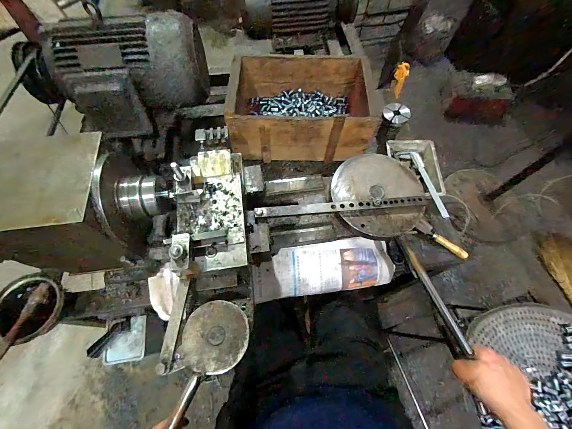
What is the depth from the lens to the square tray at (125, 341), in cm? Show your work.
Edge pixels: (131, 317), (131, 362)
Real span across the view: about 10.1 cm
Apparent span = 362 - 317 = 45 px
Focal length: about 270 px
Depth = focal length * real span / apparent span = 270 * 10.1 / 45 = 60.6 cm
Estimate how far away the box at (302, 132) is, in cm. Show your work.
Edge pixels: (224, 104), (382, 105)
Real span across the view: about 41.9 cm
Apparent span = sqrt((382 - 224)^2 + (105 - 104)^2) = 158 px
Depth = focal length * real span / apparent span = 270 * 41.9 / 158 = 71.6 cm
